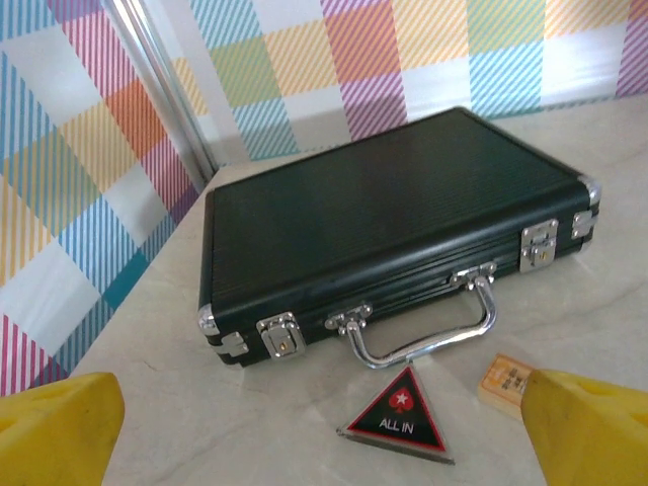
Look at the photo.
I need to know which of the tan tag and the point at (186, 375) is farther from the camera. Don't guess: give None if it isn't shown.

the point at (186, 375)

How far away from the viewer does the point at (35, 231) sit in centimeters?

40.2 centimeters

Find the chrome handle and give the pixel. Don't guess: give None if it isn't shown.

(425, 329)

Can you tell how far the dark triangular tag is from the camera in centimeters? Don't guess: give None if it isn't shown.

23.9 centimeters

